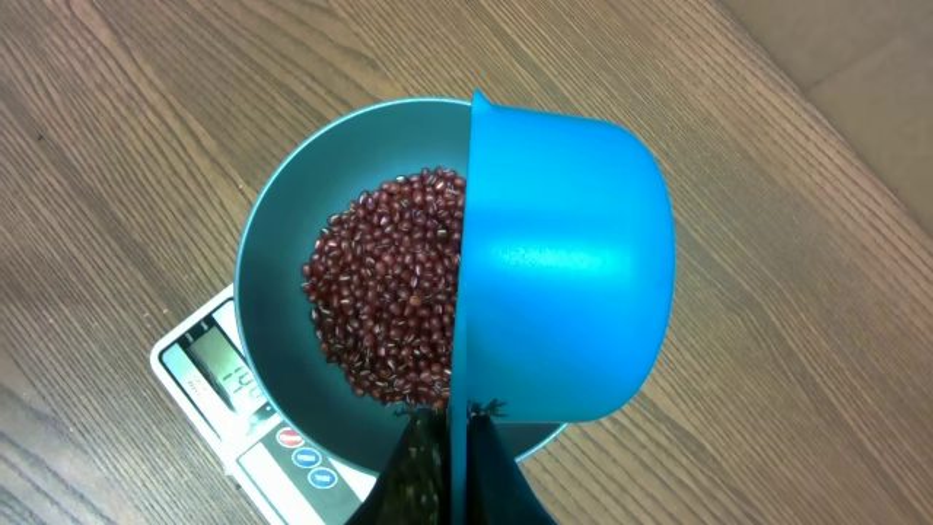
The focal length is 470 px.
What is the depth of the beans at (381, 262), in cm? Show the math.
Physical size ~ 11.3 cm
Endpoints: (370, 396), (388, 181)
Apparent size = sqrt((388 - 370)**2 + (396 - 181)**2) = 216 px
Depth = focal length * physical size / apparent size = 470 * 11.3 / 216 = 24.6 cm
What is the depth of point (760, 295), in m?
0.334
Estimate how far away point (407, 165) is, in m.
0.255
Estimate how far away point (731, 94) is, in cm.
35.7
